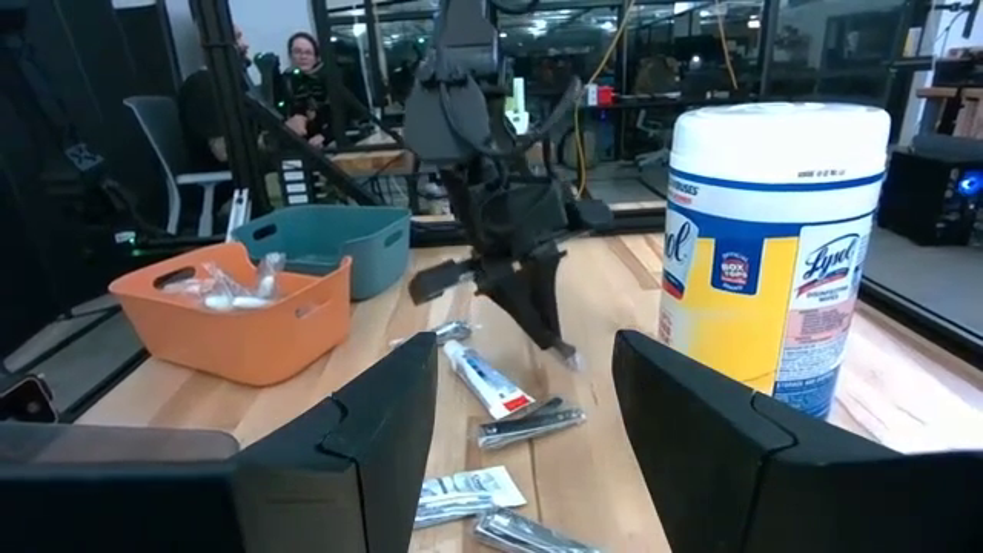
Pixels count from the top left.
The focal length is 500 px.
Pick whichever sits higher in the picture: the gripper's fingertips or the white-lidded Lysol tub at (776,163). the white-lidded Lysol tub at (776,163)
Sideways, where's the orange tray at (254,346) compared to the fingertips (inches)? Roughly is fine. 8 in left
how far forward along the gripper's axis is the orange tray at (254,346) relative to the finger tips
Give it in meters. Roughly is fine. 0.26 m
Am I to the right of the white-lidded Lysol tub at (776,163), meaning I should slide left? no
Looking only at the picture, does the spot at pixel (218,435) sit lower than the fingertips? yes
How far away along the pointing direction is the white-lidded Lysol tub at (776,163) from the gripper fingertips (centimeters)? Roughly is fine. 14 cm
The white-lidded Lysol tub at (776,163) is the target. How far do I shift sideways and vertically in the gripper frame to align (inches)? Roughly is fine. 5 in right and 1 in up
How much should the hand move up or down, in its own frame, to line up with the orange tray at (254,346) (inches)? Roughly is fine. 5 in down
